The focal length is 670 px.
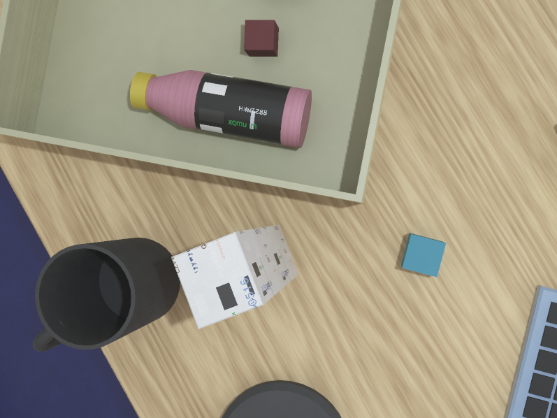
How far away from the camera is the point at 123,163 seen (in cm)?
58.0

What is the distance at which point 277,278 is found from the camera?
18.01 inches

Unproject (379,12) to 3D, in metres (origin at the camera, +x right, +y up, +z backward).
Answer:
(0.082, 0.161, -0.546)

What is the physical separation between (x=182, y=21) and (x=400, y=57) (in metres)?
0.19

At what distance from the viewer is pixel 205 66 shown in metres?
0.57

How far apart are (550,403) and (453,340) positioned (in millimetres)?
85

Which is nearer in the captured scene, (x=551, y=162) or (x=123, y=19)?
(x=551, y=162)

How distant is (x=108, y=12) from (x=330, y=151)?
0.23 meters

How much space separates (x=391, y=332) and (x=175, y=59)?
11.56 inches

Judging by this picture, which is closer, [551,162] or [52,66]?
[551,162]

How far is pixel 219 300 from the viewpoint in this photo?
1.260 feet

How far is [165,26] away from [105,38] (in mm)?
55

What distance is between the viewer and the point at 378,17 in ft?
1.79

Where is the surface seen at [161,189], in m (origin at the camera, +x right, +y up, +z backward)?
(-0.102, 0.017, -0.576)

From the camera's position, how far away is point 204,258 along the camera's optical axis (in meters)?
0.39

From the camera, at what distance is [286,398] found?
54.2 cm

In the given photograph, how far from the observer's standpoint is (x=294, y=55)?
1.824 feet

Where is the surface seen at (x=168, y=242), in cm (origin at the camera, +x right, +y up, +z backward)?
(-9.5, -2.9, -57.5)

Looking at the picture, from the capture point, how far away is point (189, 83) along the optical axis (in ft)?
1.71

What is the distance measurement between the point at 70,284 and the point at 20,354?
1.04 meters
